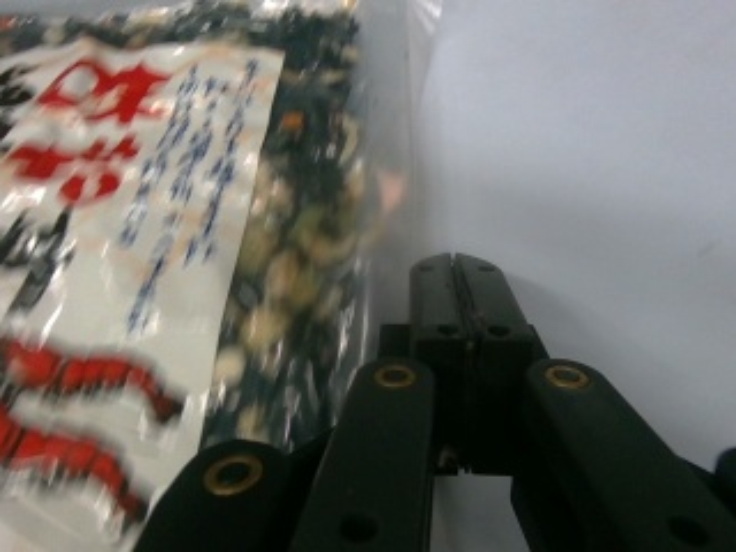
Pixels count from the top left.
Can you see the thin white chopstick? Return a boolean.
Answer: false
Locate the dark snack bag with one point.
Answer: (132, 231)
